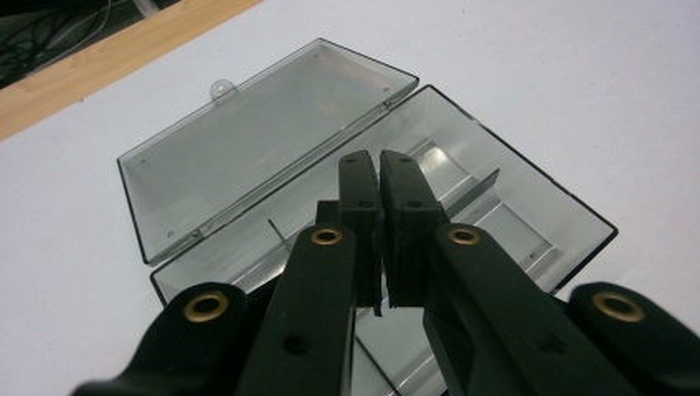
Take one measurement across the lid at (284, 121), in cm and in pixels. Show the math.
Real span ≈ 21.4 cm
Endpoints: (132, 215), (380, 63)
Span in the image = √((380 - 132)² + (215 - 63)²) = 291 px
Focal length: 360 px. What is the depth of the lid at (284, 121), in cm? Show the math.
Distance = focal length · real span / span in the image = 360 · 21.4 / 291 = 26.5 cm
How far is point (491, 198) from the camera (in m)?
0.216
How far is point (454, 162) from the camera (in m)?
0.234
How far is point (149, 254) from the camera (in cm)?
17.9
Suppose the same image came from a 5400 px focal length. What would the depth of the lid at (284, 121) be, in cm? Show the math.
Distance = focal length · real span / span in the image = 5400 · 21.4 / 291 = 397.1 cm
